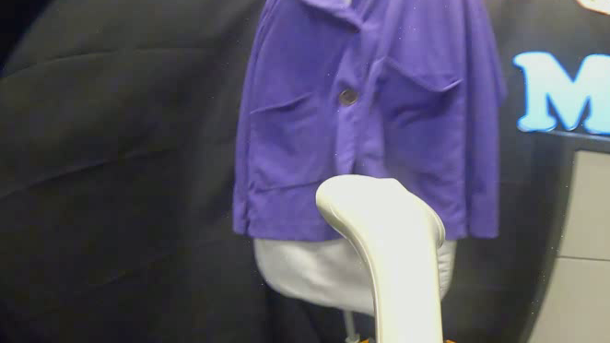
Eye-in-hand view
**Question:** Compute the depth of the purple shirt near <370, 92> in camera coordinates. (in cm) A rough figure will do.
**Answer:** 34 cm from the camera.

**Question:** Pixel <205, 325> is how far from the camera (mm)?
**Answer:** Maybe 901 mm.

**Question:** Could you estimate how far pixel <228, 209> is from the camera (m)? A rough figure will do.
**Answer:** Pixel <228, 209> sits about 1.01 m away.

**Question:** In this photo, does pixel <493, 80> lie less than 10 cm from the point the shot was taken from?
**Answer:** No

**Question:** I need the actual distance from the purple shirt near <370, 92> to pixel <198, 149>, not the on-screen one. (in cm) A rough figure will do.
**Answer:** Approximately 73 cm.

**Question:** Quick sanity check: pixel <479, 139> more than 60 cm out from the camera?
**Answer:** No

